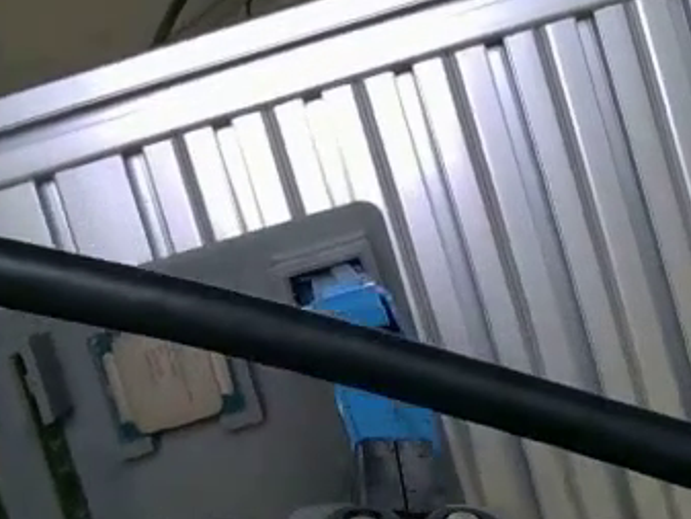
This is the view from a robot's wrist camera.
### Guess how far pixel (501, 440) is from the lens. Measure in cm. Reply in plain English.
In this image, the depth of pixel (501, 440) is roughly 35.1 cm.

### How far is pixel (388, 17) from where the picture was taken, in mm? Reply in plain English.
Pixel (388, 17) lies at roughly 342 mm from the camera.

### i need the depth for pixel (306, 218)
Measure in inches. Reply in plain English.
Along the camera's viewing axis, pixel (306, 218) is 13.4 in out.

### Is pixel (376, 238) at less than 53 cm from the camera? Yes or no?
yes

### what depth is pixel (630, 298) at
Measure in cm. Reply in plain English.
From the lens, pixel (630, 298) is about 34.9 cm away.

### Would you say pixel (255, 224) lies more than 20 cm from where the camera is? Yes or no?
yes

